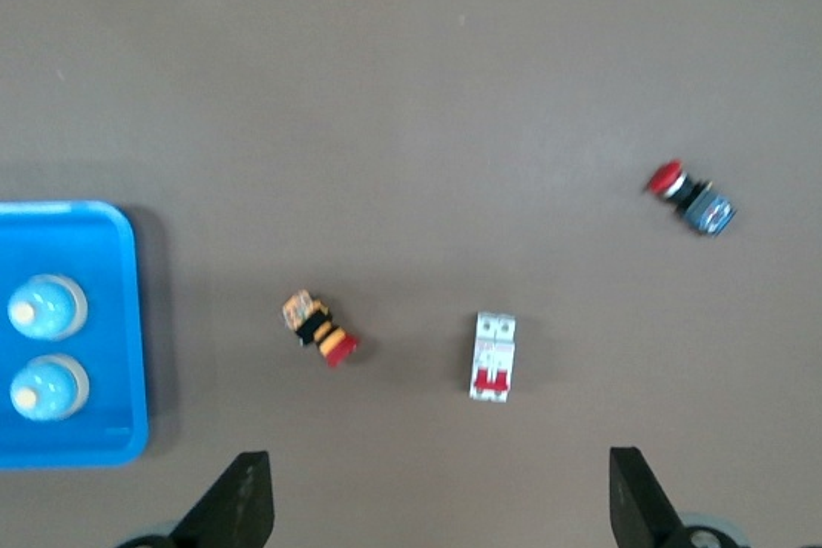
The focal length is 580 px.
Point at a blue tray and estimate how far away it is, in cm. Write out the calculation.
Pixel: (77, 239)
Endpoints: (74, 202), (74, 465)
Span in the image = 465 − 202 = 263 px
True span ≈ 26.2 cm
Distance = focal length × true span / span in the image = 580 × 26.2 / 263 = 57.8 cm
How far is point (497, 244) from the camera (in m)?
0.578
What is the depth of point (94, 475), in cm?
60.2
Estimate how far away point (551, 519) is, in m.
0.600
